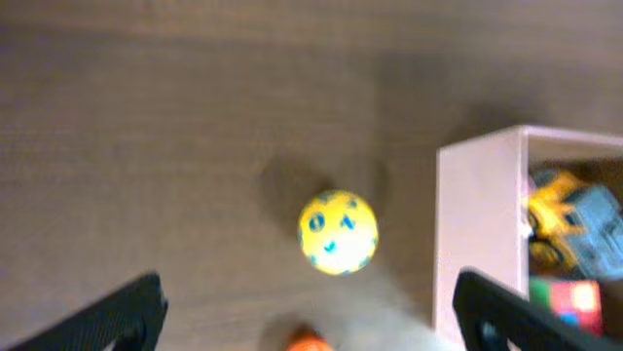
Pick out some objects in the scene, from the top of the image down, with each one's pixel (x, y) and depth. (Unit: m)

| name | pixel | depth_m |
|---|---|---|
| white box | [482, 182] | 0.266 |
| yellow ball | [339, 233] | 0.238 |
| colorful cube | [577, 303] | 0.290 |

